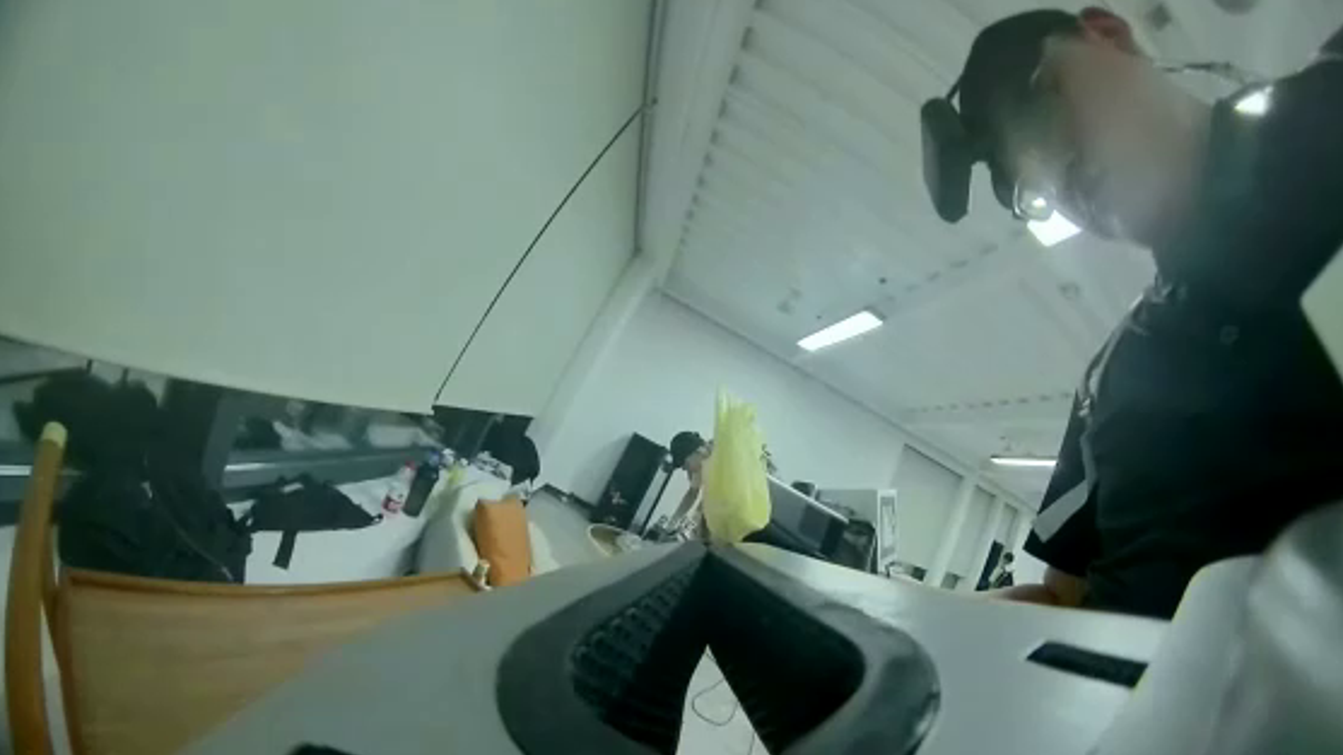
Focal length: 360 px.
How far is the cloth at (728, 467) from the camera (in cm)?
18.9
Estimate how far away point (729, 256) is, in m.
3.306
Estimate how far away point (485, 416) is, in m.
2.052
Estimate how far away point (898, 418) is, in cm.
447.3
